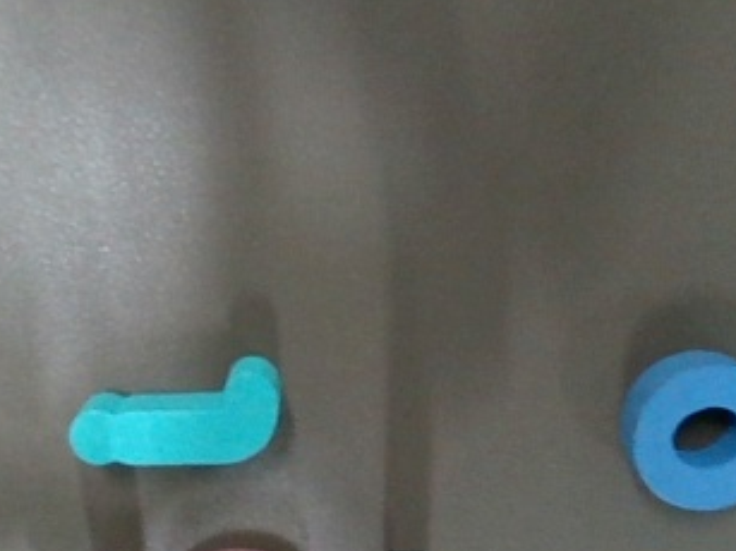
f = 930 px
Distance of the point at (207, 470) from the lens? approx. 15.6 centimeters
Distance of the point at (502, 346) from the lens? approx. 15.4 centimeters
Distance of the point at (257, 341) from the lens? approx. 15.1 centimeters
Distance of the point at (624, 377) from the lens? approx. 15.6 centimeters
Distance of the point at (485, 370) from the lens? approx. 15.5 centimeters
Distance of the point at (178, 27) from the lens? approx. 14.0 centimeters
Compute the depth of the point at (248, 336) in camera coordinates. approx. 15.1 centimeters
